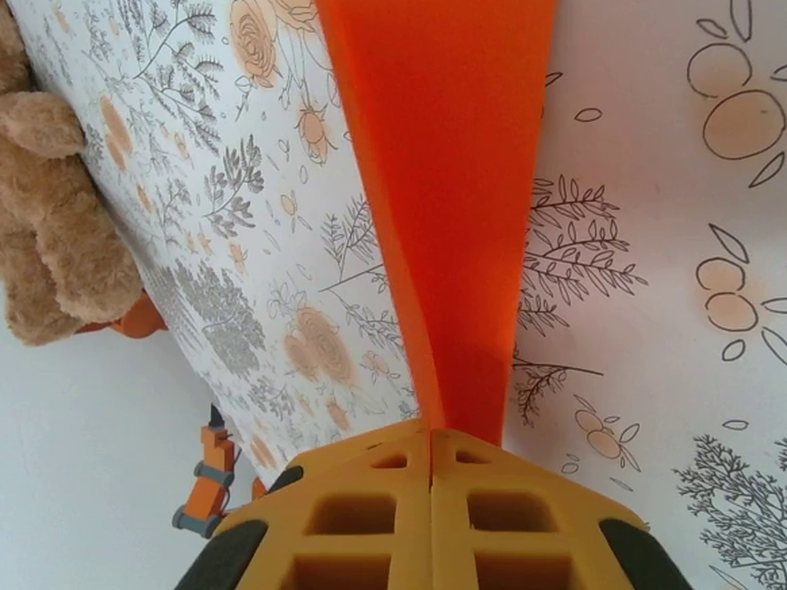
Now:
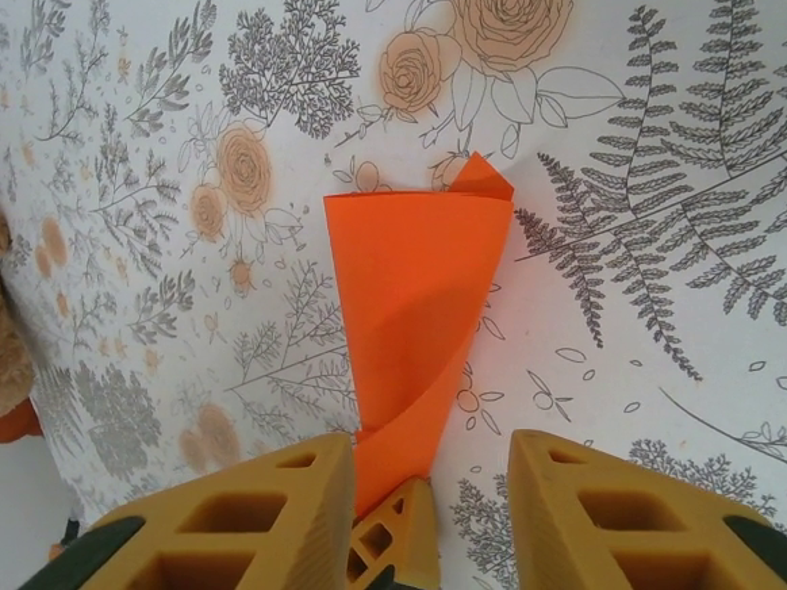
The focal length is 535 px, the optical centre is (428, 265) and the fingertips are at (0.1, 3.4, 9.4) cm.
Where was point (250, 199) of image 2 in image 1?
[306, 0]
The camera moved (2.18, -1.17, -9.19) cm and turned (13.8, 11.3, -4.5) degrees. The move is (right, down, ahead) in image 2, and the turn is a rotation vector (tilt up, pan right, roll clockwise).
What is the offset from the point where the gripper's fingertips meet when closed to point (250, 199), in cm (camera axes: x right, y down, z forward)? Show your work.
In image 1: (306, 0)
Lens distortion: small
With the camera's turn undone = (306, 0) rotated by (-13.8, -11.3, 4.5) degrees = (221, 123)
Shift in y = 123 - 199 = -76 px
Pixels from centre = 123 - 265 = -142 px
Depth = (focal length · move down - pixels from centre · move ahead) / shift = (535 · (-1.17) - (-142) · (-9.19)) / (-76) = (-625.95 - 1304.98) / (-76) = -1930.93 / (-76) = 25.4 cm
Right of the camera = (x - centre x) · depth / focal length = (250 - 428) · 25.4 / 535 = -8.5 cm
Down from the camera = (y - centre y) · depth / focal length = (199 - 265) · 25.4 / 535 = -3.1 cm
From the fingertips = (right, down, depth) - fingertips = (-8.5, -3.1, 25.4) - (0.1, 3.4, 9.4) = (-8.6, -6.5, 16.0) cm
If I closed now, would that point be between the fingertips? no
